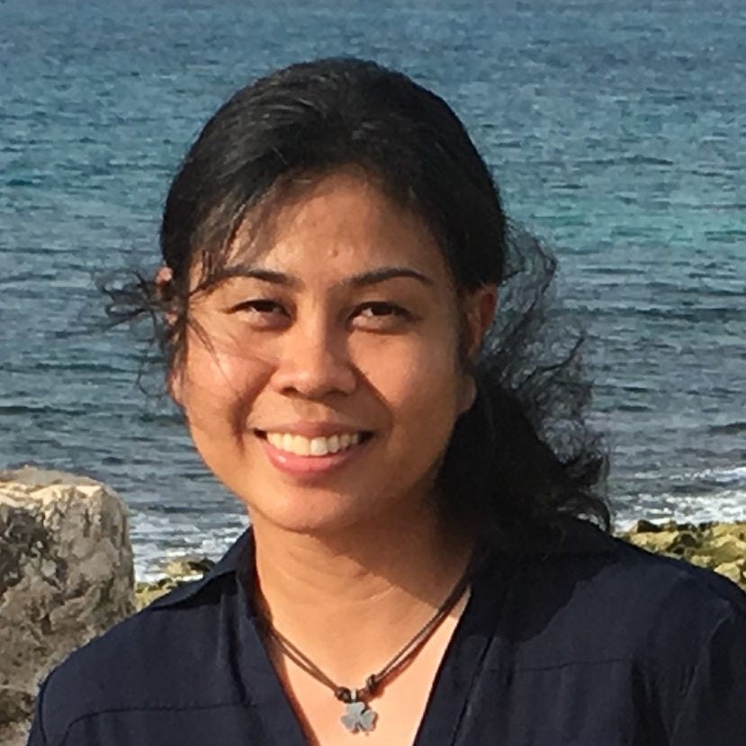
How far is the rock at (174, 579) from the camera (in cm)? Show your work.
Endpoints: (135, 602), (213, 561)
Actual size ≈ 37.1 cm
Apparent size = √((213 - 135)² + (602 - 561)²) = 88 px
Focal length ≈ 2080 px
Distance from the camera = focal length · actual size / apparent size = 2080 · 37.1 / 88 = 876.9 cm
